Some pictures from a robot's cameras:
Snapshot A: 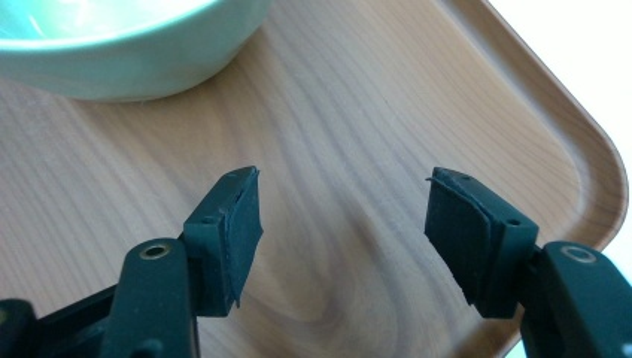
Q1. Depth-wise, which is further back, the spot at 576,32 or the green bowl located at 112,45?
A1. the spot at 576,32

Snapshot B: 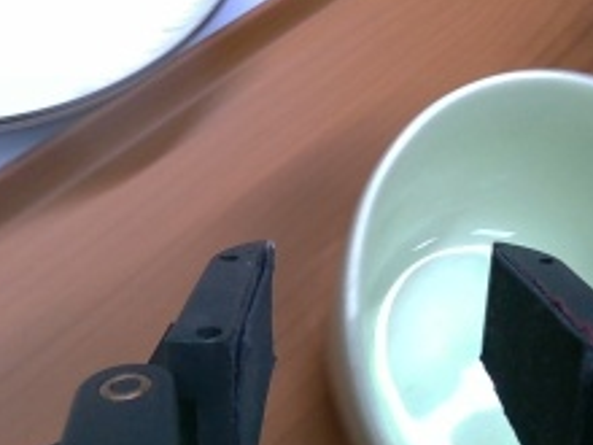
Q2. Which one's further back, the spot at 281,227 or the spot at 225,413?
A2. the spot at 281,227

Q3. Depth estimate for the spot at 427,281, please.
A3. roughly 18.2 centimetres

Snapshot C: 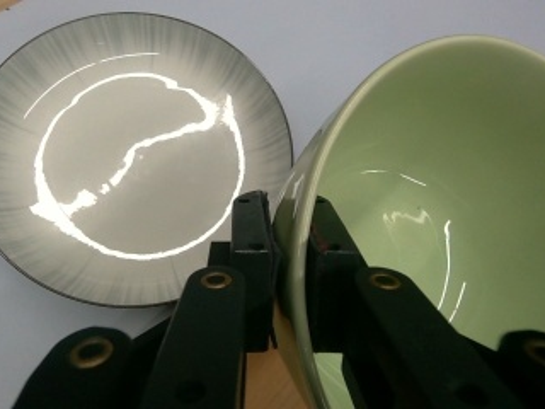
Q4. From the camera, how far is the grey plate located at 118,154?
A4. roughly 22.3 centimetres

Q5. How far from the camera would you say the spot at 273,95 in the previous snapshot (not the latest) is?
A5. roughly 19.7 centimetres

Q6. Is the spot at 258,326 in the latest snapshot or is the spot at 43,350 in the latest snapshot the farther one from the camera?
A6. the spot at 43,350 in the latest snapshot

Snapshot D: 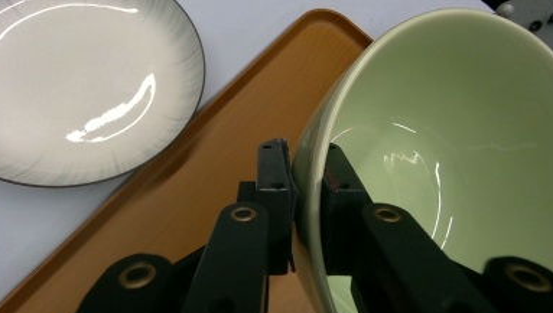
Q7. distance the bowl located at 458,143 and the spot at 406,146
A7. roughly 2.2 centimetres

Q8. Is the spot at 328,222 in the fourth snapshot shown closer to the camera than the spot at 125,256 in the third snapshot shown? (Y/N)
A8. Y

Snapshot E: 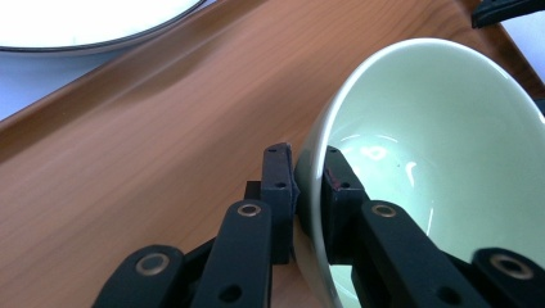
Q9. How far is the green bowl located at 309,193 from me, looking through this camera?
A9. roughly 8.0 centimetres

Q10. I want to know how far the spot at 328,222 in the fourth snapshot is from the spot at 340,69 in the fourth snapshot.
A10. roughly 25.2 centimetres

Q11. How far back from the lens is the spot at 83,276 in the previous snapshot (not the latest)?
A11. roughly 20.0 centimetres

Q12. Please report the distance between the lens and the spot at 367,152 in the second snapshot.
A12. roughly 19.8 centimetres

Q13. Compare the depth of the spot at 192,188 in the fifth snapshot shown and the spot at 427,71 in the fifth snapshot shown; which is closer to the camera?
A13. the spot at 427,71 in the fifth snapshot shown

